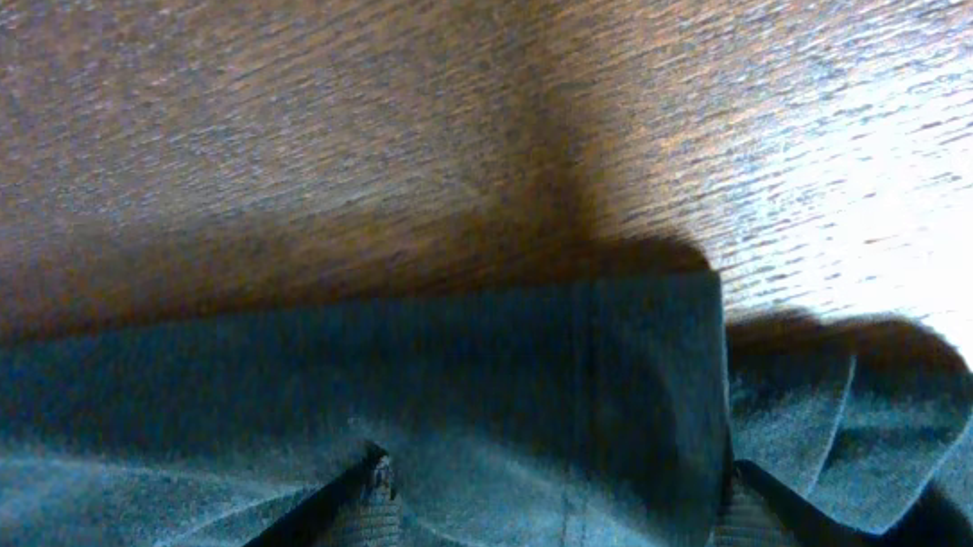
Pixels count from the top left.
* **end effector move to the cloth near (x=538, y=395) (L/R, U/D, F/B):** Left: 0.3cm, up: 1.6cm and forward: 0.3cm.
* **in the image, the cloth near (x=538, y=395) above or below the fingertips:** Above.
